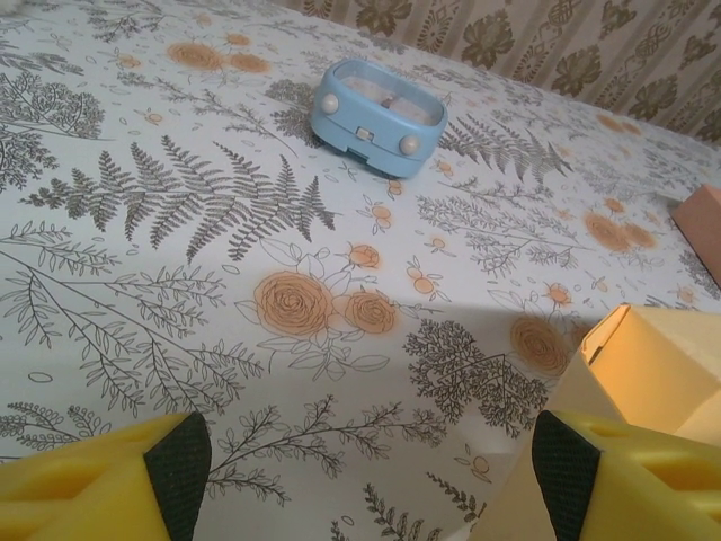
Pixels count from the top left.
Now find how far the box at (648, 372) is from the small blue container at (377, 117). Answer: That's roughly 8.2 inches.
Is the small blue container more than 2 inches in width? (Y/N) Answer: Y
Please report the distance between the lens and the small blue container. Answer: 11.0 inches from the camera.
